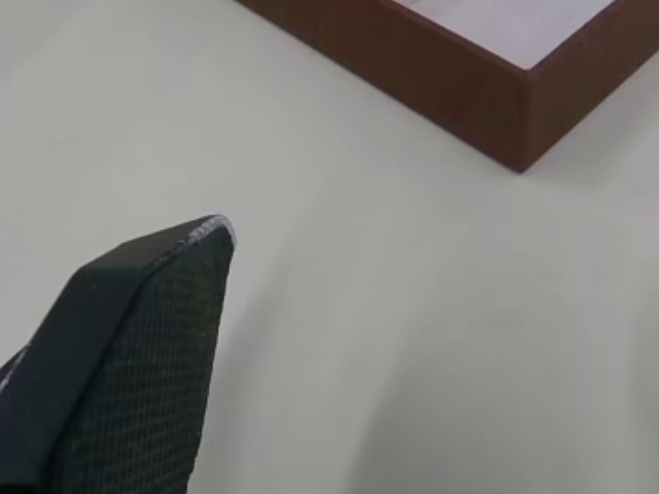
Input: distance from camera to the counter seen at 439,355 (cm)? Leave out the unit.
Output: 13.2
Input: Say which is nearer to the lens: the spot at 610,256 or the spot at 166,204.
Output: spot at 610,256
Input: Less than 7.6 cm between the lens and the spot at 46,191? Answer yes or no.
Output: no
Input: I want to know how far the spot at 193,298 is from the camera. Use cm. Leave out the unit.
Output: 9.0
